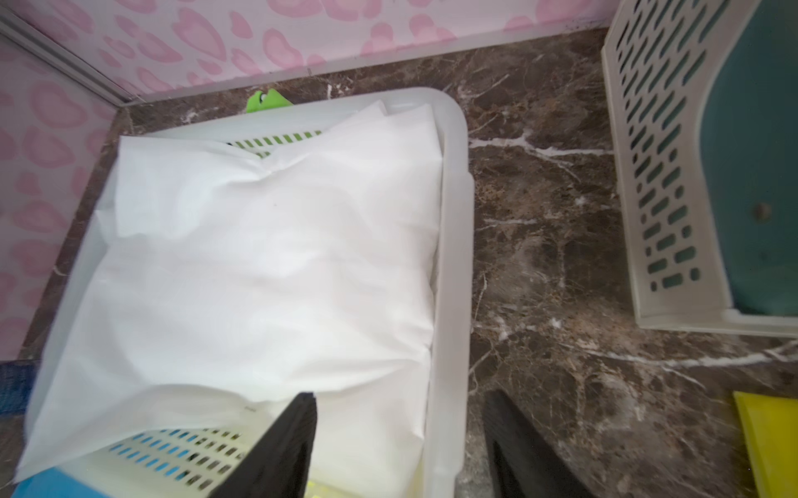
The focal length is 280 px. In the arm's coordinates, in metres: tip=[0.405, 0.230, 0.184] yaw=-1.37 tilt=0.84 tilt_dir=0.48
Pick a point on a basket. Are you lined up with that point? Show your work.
Basket: pixel (176, 464)
Spot straight below the gripper: (430, 389)
Offset right in the picture ≈ -0.183 m
Offset up in the picture ≈ -0.053 m
Picture right, in the arm's axes = (cos(yaw), sin(yaw)) = (cos(-1.37), sin(-1.37)) = (0.199, -0.980)
Picture up, in the arm's axes = (-sin(yaw), cos(yaw)) = (0.980, 0.199)
Move = offset right × picture right + offset up × picture up = -0.183 × (0.199, -0.980) + (-0.053) × (0.980, 0.199) = (-0.088, 0.169) m
Target = tip + move = (0.405, 0.230) + (-0.088, 0.169) = (0.317, 0.399) m
Length of the move = √((-0.088)² + 0.169²) = 0.191 m
Lined up (within 0.02 m)? 0.191 ≥ 0.02, so no
